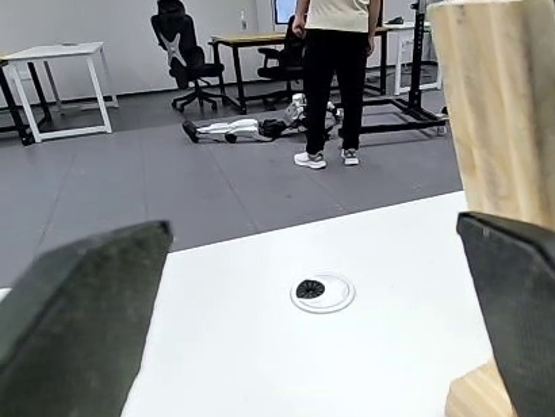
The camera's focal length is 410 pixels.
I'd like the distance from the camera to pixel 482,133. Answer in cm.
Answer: 16.0 centimeters
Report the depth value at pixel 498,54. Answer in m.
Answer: 0.142 meters
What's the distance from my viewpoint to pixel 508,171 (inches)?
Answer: 6.1 inches
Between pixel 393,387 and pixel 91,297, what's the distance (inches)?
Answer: 11.1 inches
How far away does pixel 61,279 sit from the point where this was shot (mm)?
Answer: 64 millimeters
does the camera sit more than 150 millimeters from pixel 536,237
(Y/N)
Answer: N
